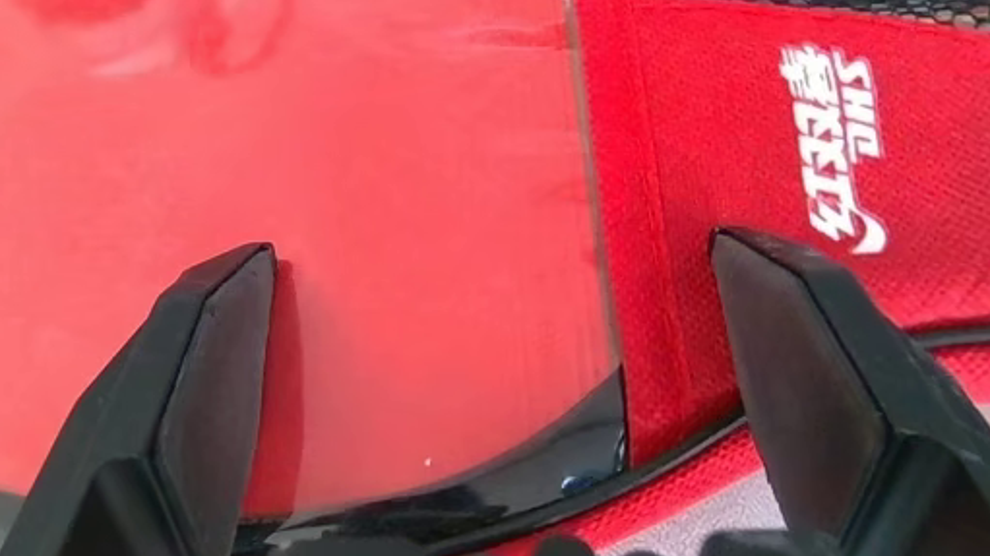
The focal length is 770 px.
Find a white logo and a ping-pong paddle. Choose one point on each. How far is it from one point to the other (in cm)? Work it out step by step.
White logo: at (835, 146), depth ~ 13.8 cm
Ping-pong paddle: at (208, 138), depth ~ 14.3 cm
Difference across the image ~ 11.4 cm
Depth difference = 14.3 - 13.8 = 0.5 cm
Distance = sqrt(difference across the image**2 + depth difference**2) = sqrt(11.4**2 + 0.5**2) = 11.4 cm
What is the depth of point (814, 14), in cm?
14.5
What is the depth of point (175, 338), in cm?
9.1
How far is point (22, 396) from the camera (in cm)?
12.1
